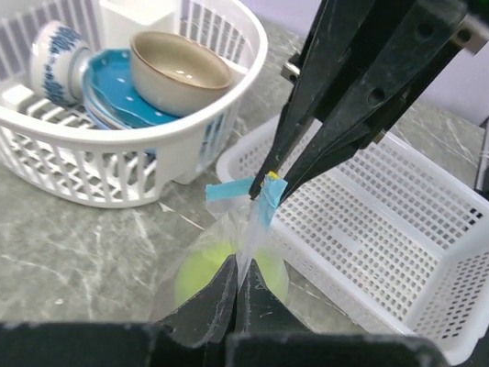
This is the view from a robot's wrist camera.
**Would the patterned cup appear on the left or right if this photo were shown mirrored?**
Right.

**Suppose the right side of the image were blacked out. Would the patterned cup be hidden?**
No.

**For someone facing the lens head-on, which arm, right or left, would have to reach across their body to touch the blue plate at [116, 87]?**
Left.

